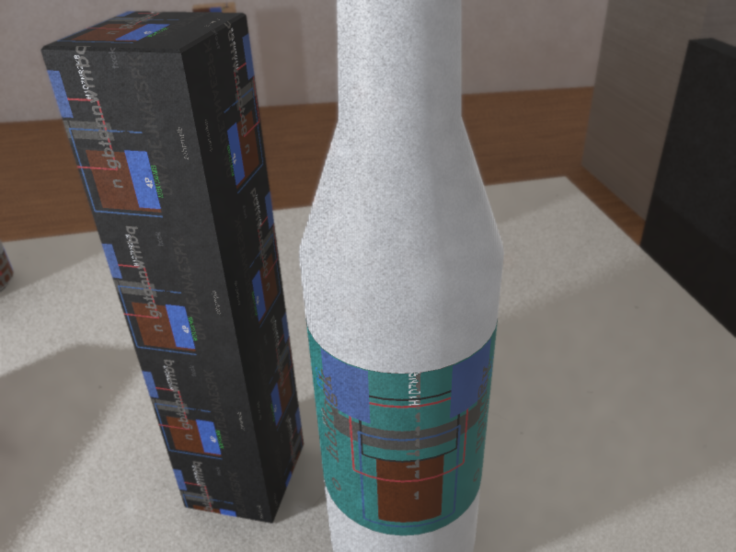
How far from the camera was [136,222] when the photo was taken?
0.193 metres

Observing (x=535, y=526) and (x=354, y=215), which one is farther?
(x=535, y=526)

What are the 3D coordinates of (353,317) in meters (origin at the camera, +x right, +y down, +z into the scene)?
(-0.004, 0.011, 0.169)

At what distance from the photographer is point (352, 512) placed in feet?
0.722

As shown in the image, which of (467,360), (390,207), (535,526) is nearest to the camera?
(390,207)

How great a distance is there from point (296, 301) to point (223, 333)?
0.190 metres

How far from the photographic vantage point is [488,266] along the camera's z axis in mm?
171

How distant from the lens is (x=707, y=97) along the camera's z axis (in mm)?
488

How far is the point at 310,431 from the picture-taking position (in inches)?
12.23

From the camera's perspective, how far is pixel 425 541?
0.221m

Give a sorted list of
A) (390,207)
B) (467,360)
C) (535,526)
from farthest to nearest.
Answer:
1. (535,526)
2. (467,360)
3. (390,207)

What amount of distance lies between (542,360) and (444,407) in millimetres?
177

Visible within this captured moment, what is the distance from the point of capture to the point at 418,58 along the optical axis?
14.2cm

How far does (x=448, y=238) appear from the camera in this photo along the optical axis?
160 mm

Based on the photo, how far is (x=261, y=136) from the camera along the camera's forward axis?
215 millimetres

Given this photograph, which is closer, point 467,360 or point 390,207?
point 390,207

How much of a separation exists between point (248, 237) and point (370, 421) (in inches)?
2.89

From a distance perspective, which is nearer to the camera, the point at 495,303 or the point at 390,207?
the point at 390,207

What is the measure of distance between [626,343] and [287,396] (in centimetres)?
20.0

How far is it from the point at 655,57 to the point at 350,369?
1.676 m

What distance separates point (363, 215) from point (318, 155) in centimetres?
205.3

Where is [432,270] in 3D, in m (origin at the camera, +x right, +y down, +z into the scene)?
(0.016, -0.002, 0.161)

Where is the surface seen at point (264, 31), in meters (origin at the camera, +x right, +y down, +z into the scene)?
(-0.400, -0.944, 2.448)
